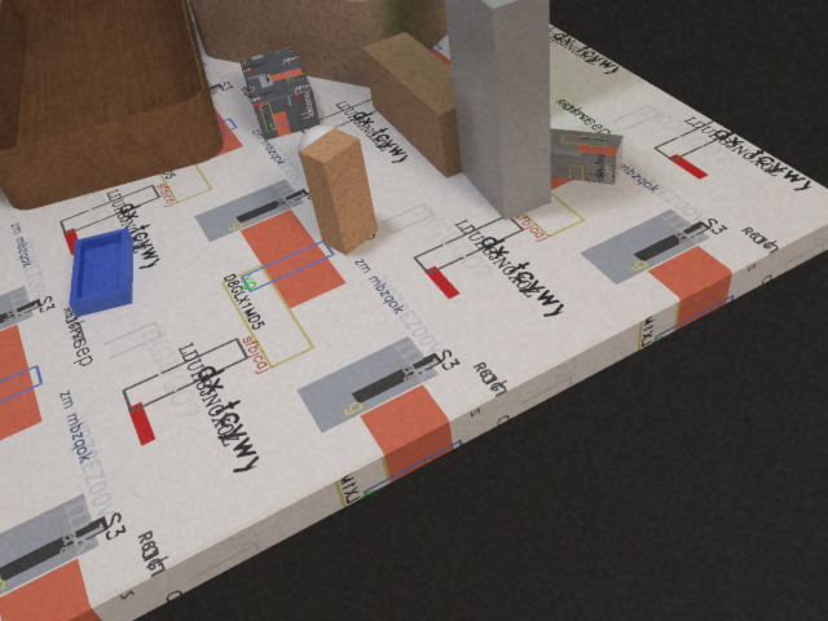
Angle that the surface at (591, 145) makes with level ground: 1 deg
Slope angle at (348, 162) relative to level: 90 deg
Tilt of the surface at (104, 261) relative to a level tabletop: 0 deg
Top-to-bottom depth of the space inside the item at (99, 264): 0.8 centimeters
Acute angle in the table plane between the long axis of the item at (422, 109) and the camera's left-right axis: 62 deg
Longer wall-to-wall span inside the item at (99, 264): 6.2 centimeters
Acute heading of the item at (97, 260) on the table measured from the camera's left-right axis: 76 deg
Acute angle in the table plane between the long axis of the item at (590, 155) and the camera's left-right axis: 21 deg
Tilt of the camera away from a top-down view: 45 deg
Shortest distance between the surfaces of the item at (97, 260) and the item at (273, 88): 14.3 centimeters
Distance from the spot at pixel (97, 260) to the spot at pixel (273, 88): 20.2 centimeters
